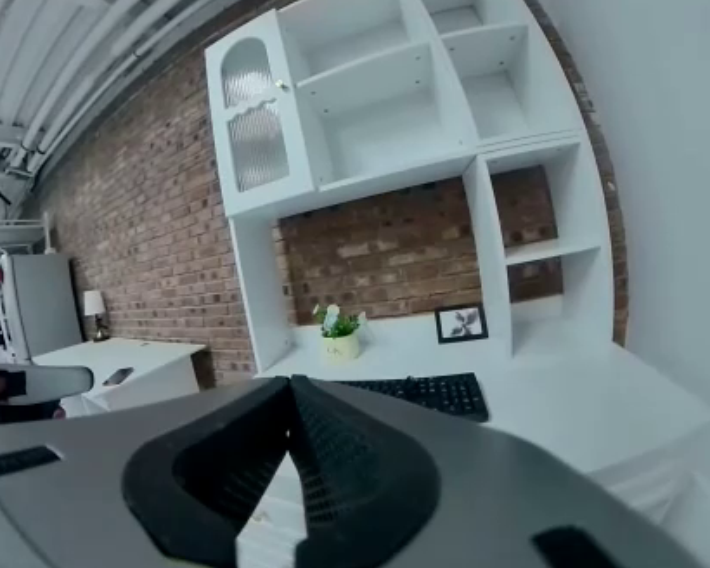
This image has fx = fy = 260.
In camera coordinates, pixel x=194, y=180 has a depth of 1.06 meters.
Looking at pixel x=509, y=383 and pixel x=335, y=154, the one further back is pixel x=335, y=154.
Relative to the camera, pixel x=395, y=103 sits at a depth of 0.78 meters.
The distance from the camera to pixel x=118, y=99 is 1.09 meters.
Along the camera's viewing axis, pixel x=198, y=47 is 0.93 meters out.
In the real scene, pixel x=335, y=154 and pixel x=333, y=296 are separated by 0.53 meters, point to point.
